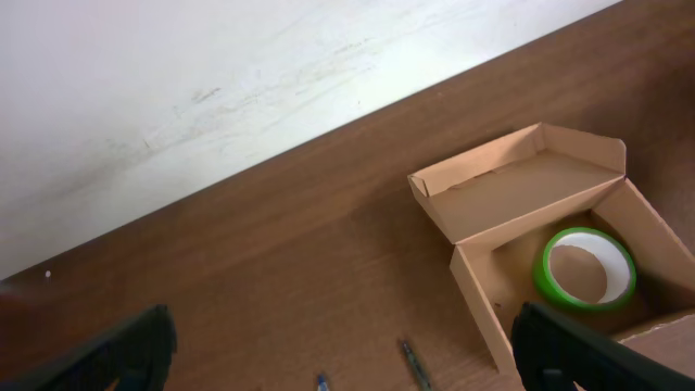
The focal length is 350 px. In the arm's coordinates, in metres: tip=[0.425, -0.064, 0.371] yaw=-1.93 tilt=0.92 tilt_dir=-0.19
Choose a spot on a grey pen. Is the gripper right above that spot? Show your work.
Grey pen: pixel (418, 370)
Spot straight below the gripper: (412, 354)
Error right in the image ≈ 0.007 m
Error up in the image ≈ -0.018 m
Image right, in the arm's axes = (cos(yaw), sin(yaw)) = (cos(-1.93), sin(-1.93)) = (-0.352, -0.936)
Image up, in the arm's axes = (-sin(yaw), cos(yaw)) = (0.936, -0.352)
Move = error right * image right + error up * image up = 0.007 * (-0.352, -0.936) + (-0.018) * (0.936, -0.352) = (-0.019, 0.000) m
Target = tip + move = (0.425, -0.064) + (-0.019, 0.000) = (0.406, -0.064) m
Length of the move = sqrt((-0.019)^2 + 0.000^2) = 0.019 m
Lined up (within 0.02 m)? 0.019 < 0.02, so yes
